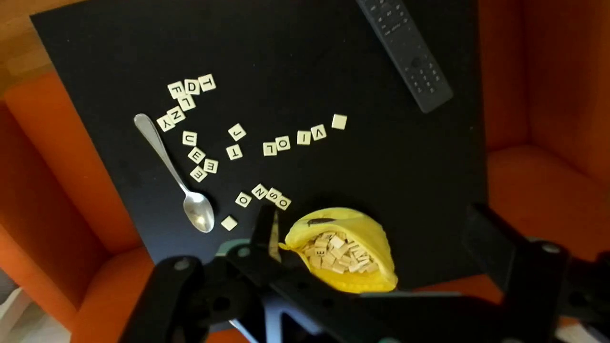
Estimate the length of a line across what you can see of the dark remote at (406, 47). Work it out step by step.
Real size ≈ 4.4 cm
Endpoints: (390, 57), (422, 38)
Size in the image = sqrt((422 - 390)^2 + (57 - 38)^2) = 37 px
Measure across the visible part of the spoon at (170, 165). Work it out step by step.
Real size ≈ 19.3 cm
Endpoints: (138, 114), (211, 230)
Size in the image = sqrt((211 - 138)^2 + (230 - 114)^2) = 137 px
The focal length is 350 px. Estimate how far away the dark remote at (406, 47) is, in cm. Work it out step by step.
Distance from the camera = focal length * real size / size in the image = 350 * 4.4 / 37 = 41.6 cm
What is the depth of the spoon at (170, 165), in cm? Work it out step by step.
Distance from the camera = focal length * real size / size in the image = 350 * 19.3 / 137 = 49.3 cm
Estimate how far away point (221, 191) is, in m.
0.524
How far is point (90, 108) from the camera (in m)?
0.472
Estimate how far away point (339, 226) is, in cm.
49.6
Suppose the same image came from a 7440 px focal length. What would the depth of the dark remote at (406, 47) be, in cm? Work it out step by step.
Distance from the camera = focal length * real size / size in the image = 7440 * 4.4 / 37 = 884.8 cm
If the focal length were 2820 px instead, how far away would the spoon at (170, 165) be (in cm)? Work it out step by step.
Distance from the camera = focal length * real size / size in the image = 2820 * 19.3 / 137 = 397.3 cm
